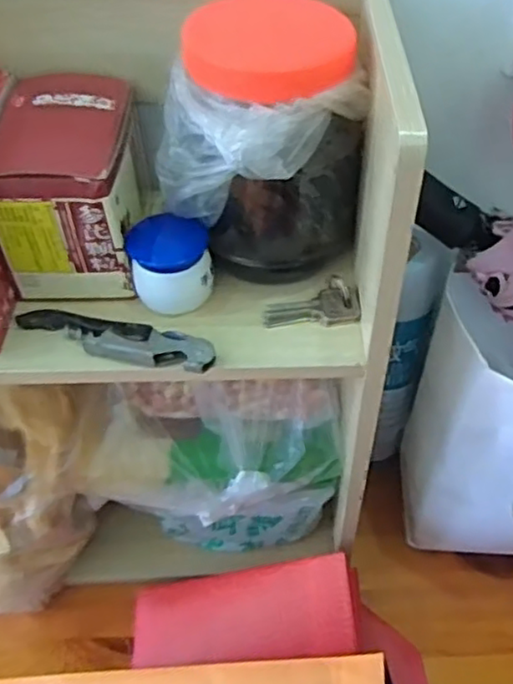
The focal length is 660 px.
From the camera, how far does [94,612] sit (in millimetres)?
589

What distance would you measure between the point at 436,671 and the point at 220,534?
0.210m

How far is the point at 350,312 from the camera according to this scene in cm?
39.7

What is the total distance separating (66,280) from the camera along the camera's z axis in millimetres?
404

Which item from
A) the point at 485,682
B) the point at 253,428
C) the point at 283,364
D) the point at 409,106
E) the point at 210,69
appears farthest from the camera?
the point at 485,682

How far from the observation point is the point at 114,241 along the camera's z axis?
0.378 metres

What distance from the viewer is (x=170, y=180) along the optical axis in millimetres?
356

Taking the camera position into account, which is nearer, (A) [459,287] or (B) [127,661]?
(A) [459,287]

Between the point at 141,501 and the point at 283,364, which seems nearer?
the point at 283,364

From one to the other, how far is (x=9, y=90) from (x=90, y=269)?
0.377ft

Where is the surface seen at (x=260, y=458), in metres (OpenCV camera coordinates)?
(0.004, 0.086, 0.498)

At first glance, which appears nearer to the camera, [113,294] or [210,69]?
[210,69]

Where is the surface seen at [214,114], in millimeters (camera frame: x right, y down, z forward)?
(-20, -112, 321)

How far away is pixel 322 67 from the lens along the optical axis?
1.038 ft

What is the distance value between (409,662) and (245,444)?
0.231 metres

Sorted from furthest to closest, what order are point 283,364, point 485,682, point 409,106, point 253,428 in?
point 485,682
point 253,428
point 283,364
point 409,106

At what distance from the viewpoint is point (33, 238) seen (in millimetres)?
375

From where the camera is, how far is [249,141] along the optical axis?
314mm

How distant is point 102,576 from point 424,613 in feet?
0.931

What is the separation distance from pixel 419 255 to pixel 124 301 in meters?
0.209

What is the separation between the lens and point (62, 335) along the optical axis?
39.2cm

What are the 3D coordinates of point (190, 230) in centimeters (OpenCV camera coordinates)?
(-4.0, -6.8, 40.1)
